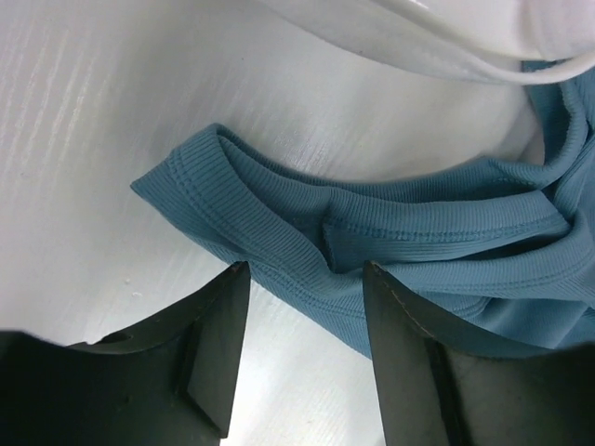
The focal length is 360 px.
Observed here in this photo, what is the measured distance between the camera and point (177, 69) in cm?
13.2

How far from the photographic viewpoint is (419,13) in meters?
0.07

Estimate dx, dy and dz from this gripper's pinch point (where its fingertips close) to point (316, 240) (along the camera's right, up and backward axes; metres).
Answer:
(0.005, 0.012, -0.014)

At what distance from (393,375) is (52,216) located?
0.441 ft

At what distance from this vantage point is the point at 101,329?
6.26 inches

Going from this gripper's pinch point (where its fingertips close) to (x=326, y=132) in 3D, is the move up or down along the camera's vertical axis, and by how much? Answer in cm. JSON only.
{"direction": "up", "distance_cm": 5.8}

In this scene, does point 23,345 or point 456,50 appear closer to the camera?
point 23,345

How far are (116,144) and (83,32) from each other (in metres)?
0.04

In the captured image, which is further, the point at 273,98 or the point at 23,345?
the point at 273,98

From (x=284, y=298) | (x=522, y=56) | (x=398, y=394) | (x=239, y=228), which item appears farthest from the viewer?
(x=284, y=298)

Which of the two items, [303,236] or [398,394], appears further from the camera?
[303,236]

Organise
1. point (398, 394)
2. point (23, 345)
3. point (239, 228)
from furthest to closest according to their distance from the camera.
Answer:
point (239, 228) → point (398, 394) → point (23, 345)

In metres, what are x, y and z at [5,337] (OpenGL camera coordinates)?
(-0.030, -0.011, -0.036)

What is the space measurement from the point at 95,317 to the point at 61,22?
114mm

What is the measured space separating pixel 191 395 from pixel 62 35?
0.399 feet

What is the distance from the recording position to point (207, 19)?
12.9 centimetres

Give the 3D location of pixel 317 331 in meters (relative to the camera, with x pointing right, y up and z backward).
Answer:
(0.008, -0.057, -0.191)

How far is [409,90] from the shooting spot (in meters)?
0.16

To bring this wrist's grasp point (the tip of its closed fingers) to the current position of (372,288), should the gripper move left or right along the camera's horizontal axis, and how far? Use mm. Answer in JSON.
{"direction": "right", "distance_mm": 24}

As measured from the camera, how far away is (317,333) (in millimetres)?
192

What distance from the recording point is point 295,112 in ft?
0.49

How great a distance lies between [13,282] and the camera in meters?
0.14

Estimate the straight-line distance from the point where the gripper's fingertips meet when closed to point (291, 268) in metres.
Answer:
0.005

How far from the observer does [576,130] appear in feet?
0.53

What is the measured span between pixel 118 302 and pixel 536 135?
0.22 meters

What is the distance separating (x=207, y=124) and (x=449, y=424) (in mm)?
124

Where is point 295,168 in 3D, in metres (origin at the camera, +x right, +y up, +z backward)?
(-0.003, 0.024, -0.157)
